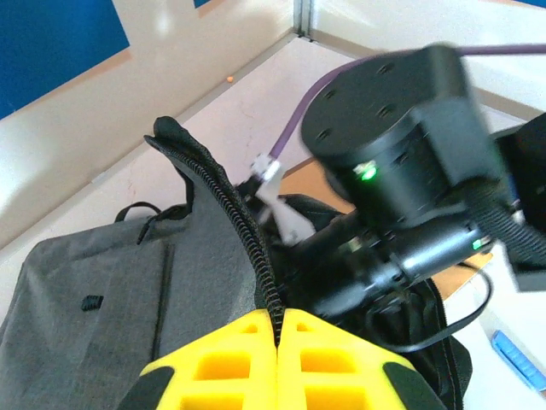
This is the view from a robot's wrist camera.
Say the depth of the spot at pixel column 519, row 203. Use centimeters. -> 16.2 centimeters
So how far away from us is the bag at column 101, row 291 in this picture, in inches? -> 14.5 inches
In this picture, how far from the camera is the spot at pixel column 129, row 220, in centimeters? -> 42.0 centimeters
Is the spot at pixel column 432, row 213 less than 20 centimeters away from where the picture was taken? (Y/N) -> Y
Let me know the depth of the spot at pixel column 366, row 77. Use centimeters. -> 14.8 centimeters
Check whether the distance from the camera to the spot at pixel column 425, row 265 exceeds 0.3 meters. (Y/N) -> N
